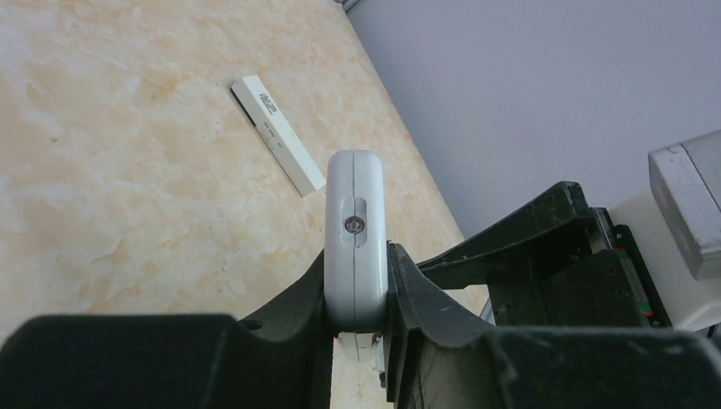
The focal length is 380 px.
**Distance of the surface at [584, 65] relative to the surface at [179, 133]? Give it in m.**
0.699 m

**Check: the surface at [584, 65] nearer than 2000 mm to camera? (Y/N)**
Y

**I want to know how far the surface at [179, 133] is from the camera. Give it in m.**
0.358 m

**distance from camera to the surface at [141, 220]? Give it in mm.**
296 mm

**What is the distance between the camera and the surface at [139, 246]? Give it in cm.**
28.6 cm

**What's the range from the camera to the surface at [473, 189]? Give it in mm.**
835 mm

